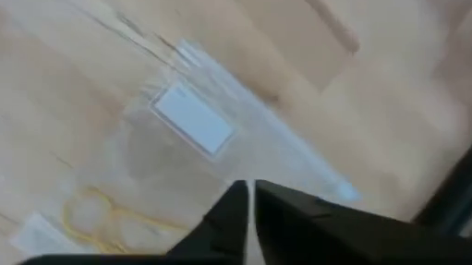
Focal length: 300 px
the white label @ column 180, row 106 span across (millimetres) = 23
sensor-to-white label @ column 180, row 106 distance (millimetres) = 183
longest side of the white label @ column 180, row 106 (millimetres) = 47
